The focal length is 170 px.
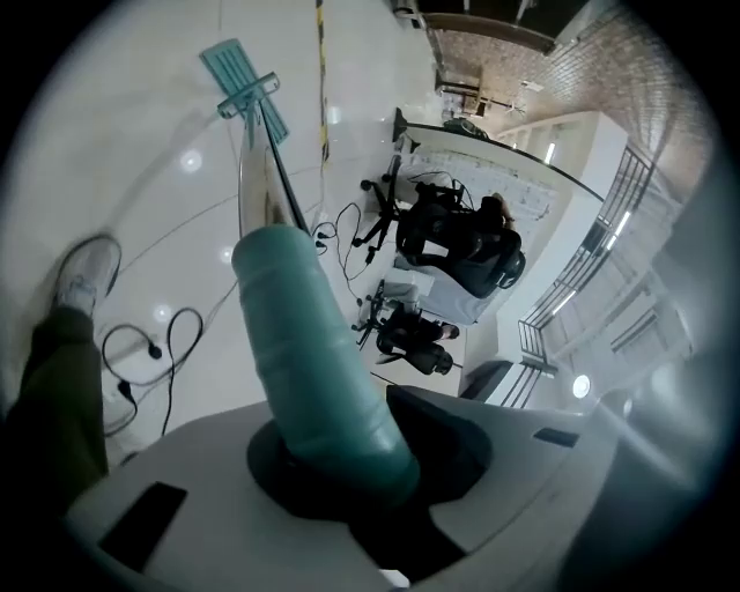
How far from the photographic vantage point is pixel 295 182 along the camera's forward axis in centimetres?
61.8
